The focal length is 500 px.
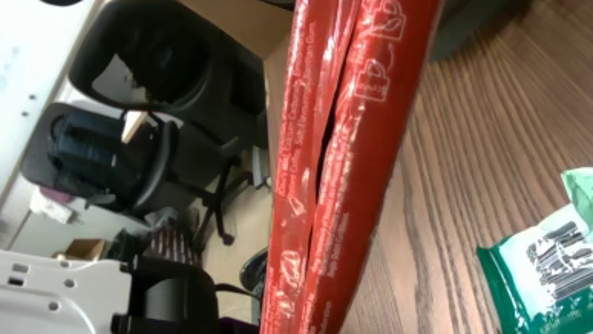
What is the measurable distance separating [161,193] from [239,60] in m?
1.335

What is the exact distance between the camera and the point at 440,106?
1.362ft

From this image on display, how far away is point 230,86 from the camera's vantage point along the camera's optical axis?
5.007 ft

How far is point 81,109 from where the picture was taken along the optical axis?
2492 millimetres

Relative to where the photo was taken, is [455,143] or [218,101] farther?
[218,101]

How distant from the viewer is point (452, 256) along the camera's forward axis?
1.109 feet

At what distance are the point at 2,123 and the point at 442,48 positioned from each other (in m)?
3.078

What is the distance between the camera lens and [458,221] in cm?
34.7

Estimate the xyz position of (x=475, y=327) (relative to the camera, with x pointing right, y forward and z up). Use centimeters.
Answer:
(11.1, 29.8, -9.9)

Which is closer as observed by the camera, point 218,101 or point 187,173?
point 218,101

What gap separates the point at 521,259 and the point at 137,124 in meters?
2.153

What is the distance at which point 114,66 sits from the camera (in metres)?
1.457

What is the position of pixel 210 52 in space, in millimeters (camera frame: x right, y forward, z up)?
(-248, 1471, 328)

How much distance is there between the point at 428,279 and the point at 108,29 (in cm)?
123.5

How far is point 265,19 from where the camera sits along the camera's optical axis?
0.773m

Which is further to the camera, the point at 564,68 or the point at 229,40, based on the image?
the point at 229,40

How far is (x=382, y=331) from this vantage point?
0.360m

